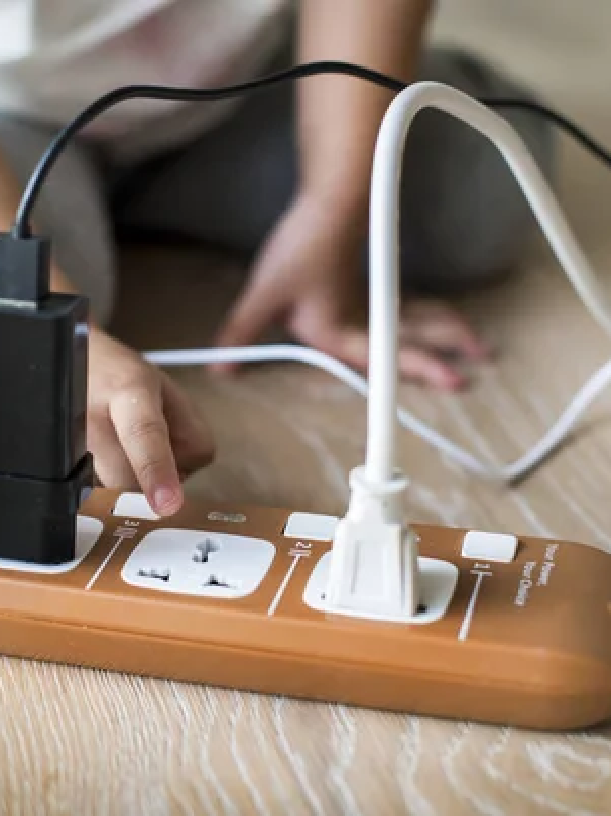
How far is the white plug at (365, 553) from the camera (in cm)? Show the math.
Endpoints: (396, 474), (373, 618)
True size: about 4.7 cm
Size in the image = sqrt((396 - 373)^2 + (618 - 474)^2) = 146 px
Focal length: about 1350 px
Distance = focal length * true size / size in the image = 1350 * 4.7 / 146 = 43.5 cm
